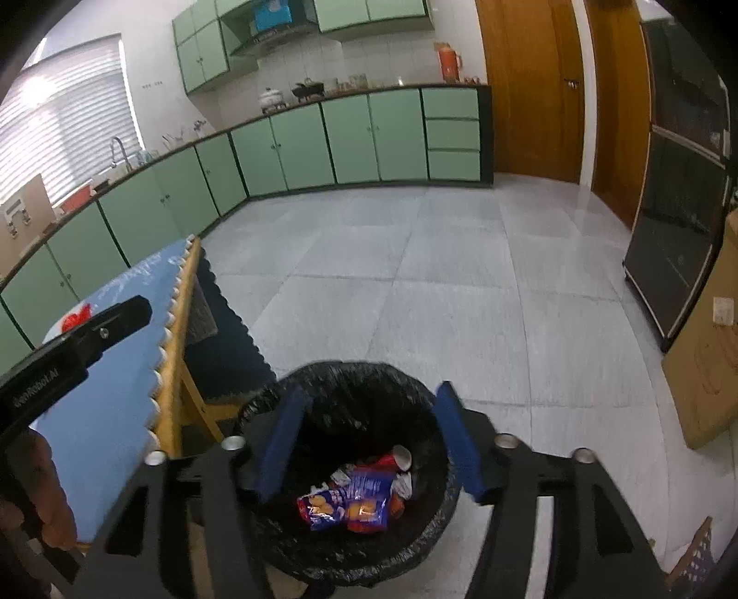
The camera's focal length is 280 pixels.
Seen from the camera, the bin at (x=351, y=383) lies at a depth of 44.7 centimeters.
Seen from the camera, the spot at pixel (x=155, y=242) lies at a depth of 151.1 centimeters.
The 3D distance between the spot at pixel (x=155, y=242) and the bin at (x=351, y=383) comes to 190.9 centimeters.
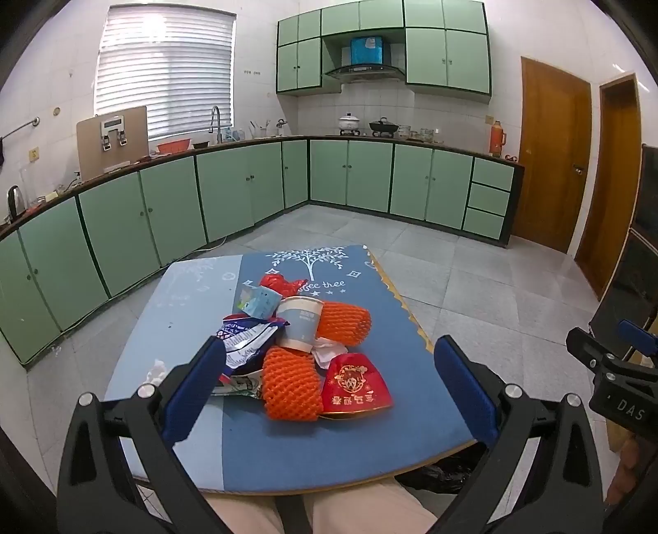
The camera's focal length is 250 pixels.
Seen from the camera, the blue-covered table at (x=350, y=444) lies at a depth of 25.1 centimeters.
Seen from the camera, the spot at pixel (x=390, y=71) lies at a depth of 180.8 centimeters.
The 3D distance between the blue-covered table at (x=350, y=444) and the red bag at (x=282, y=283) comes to 30.2 centimeters.
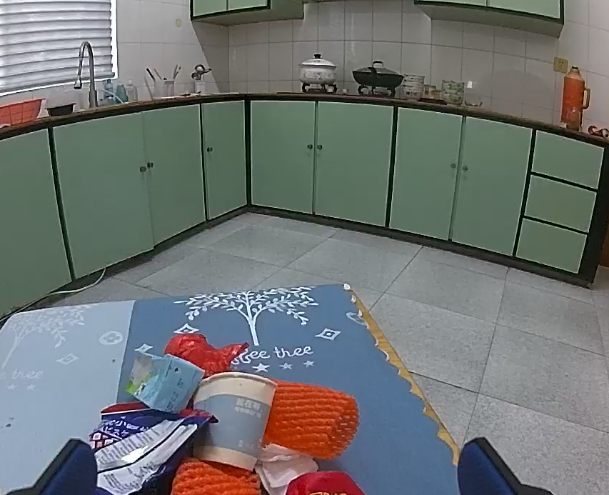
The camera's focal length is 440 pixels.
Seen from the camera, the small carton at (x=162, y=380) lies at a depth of 34.6 centimeters.
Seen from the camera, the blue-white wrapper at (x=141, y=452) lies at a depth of 29.6 centimeters.
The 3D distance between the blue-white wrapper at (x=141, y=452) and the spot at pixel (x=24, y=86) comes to 226.3 centimeters.
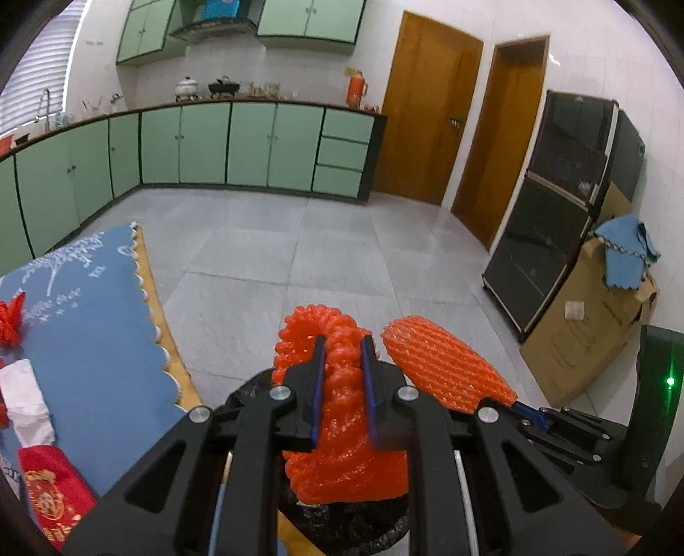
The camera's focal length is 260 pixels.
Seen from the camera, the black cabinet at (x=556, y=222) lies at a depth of 86.2 centimeters.
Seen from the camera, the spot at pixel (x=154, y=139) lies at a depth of 159.9 centimeters.
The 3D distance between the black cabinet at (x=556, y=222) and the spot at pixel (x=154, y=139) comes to 288.5 centimeters.
